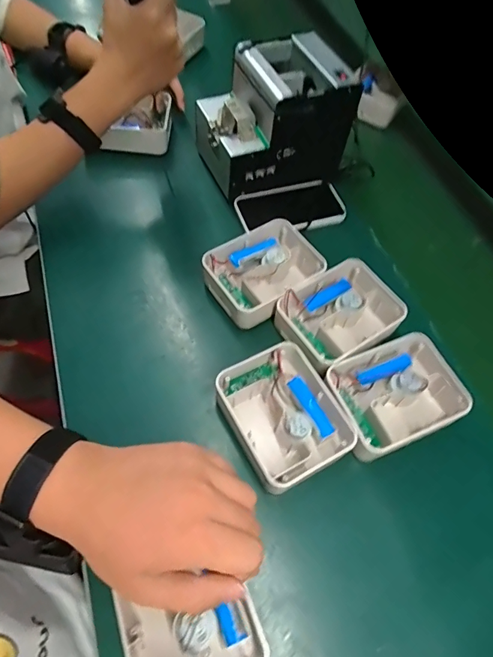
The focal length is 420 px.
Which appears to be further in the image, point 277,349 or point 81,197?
point 81,197

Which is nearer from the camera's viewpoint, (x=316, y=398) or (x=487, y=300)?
(x=316, y=398)

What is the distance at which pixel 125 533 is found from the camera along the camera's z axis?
27.2 cm

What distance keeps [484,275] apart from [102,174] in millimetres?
575

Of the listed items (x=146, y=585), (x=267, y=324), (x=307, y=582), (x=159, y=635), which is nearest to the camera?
(x=146, y=585)

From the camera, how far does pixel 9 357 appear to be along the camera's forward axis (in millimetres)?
1151

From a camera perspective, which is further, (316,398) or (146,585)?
(316,398)

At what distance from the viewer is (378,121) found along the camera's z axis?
0.747 metres

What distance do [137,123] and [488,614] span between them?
2.392ft

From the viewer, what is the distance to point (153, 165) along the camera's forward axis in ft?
2.088

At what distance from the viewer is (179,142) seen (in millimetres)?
661

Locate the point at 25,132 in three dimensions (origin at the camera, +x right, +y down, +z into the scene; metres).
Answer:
(-0.241, -0.214, 0.461)

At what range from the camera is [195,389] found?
18.12 inches

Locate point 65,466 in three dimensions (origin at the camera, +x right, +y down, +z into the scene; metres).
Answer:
(-0.123, 0.093, 0.287)

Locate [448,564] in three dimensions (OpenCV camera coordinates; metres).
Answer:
(0.193, 0.225, 0.404)

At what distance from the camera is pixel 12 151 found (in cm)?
45.6

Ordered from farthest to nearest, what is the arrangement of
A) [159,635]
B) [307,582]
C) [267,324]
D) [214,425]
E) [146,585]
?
[267,324], [214,425], [307,582], [159,635], [146,585]

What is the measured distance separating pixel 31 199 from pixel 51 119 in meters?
0.097

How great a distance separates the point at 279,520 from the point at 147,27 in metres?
0.531

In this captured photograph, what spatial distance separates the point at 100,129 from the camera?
0.500 m

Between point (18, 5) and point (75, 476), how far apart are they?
83.4cm

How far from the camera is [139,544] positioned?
0.886ft

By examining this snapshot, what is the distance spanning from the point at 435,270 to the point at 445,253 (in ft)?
0.099
